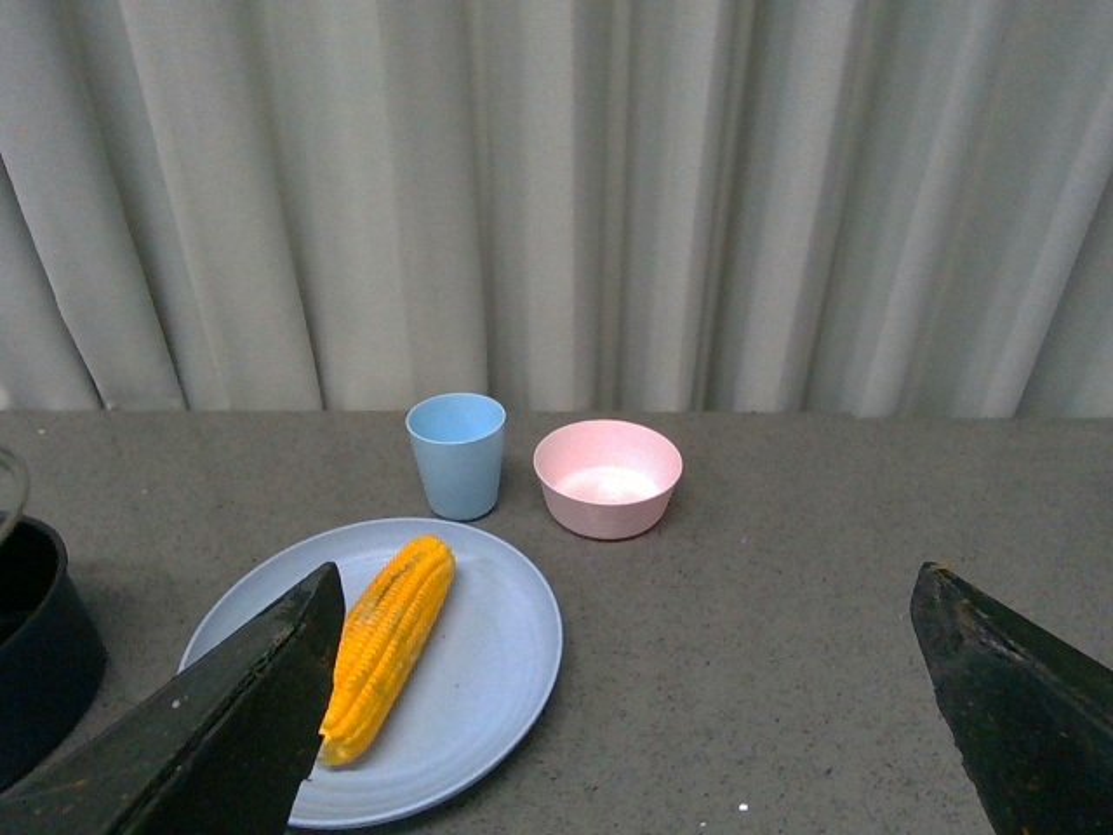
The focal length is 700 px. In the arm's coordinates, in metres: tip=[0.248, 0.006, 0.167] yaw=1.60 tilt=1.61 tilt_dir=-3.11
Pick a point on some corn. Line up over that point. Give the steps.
Corn: at (388, 625)
Spot straight below the gripper: below the image
Gap right in the image ≈ -0.111 m
Gap up in the image ≈ 0.222 m
Image right, in the arm's axes = (cos(yaw), sin(yaw)) = (cos(1.60), sin(1.60)) = (-0.029, 1.000)
Image up, in the arm's axes = (-sin(yaw), cos(yaw)) = (-1.000, -0.029)
Move = gap right × image right + gap up × image up = -0.111 × (-0.029, 1.000) + 0.222 × (-1.000, -0.029) = (-0.219, -0.117) m
Goal = tip + move = (0.248, 0.006) + (-0.219, -0.117) = (0.029, -0.111) m
Distance to move = √((-0.219)² + (-0.117)²) = 0.248 m
Lined up before moving (within 0.02 m)? 0.248 ≥ 0.02, so no
